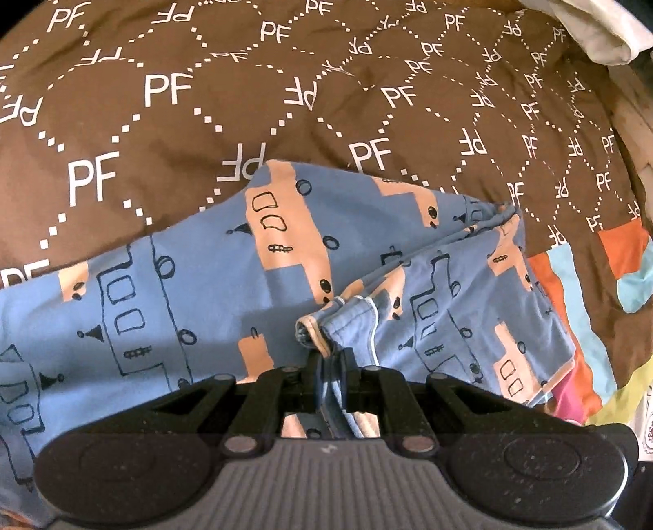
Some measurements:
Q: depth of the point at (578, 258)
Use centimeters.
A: 26.7 centimeters from the camera.
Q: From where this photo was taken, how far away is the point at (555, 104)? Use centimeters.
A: I'd estimate 26.3 centimeters.
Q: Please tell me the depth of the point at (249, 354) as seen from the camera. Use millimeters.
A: 162 millimeters, roughly.
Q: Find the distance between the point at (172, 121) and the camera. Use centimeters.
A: Its depth is about 14.3 centimeters.
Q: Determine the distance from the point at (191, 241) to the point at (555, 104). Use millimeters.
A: My estimate is 443 millimeters.
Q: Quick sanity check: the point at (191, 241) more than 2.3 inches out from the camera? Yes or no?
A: Yes.
